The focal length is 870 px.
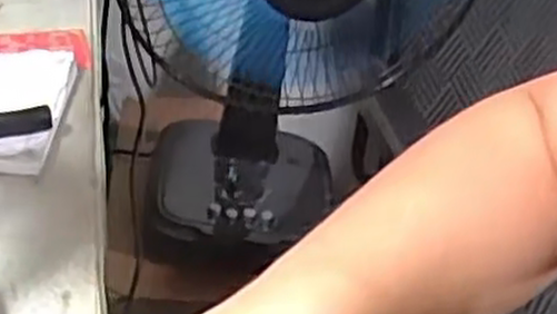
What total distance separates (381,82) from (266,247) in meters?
0.197

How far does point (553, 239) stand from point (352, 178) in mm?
910

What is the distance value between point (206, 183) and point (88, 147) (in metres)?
0.584

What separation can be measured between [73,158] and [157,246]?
42.3 centimetres

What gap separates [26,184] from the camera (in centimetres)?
41.7

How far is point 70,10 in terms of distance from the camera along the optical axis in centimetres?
57.6

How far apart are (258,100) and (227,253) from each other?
16.8 centimetres

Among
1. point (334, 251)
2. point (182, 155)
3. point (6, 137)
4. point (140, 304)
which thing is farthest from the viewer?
point (182, 155)

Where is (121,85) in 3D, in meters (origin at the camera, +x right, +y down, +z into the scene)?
(-0.216, -0.099, 1.185)

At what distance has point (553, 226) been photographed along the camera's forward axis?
14.37 inches

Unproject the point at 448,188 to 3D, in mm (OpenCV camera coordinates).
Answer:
(66, 12, 345)

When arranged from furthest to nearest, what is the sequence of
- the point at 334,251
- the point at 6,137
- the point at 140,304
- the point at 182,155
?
the point at 182,155, the point at 140,304, the point at 6,137, the point at 334,251

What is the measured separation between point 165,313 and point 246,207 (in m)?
0.136

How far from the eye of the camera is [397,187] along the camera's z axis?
35.1 centimetres

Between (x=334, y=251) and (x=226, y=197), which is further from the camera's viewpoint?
(x=226, y=197)

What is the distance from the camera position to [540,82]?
0.393m

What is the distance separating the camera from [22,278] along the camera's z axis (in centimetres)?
36.3

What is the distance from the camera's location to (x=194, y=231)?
2.807 feet

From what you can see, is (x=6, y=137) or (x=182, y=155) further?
(x=182, y=155)

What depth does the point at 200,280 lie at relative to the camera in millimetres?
849

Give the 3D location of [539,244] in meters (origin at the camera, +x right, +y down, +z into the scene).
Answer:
(0.106, 0.036, 0.362)

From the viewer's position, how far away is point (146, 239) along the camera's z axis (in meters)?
0.850
